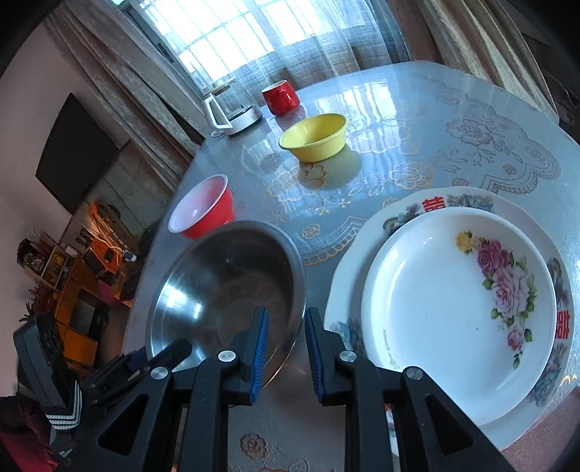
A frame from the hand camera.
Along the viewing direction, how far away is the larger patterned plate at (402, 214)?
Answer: Approx. 15.7 cm
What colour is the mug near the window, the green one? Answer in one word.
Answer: Red
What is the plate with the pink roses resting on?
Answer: It is resting on a larger plate with a patterned rim.
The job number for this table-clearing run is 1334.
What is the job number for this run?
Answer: Job number 1334
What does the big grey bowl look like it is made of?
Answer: It looks like it is made of shiny metal, probably stainless steel.
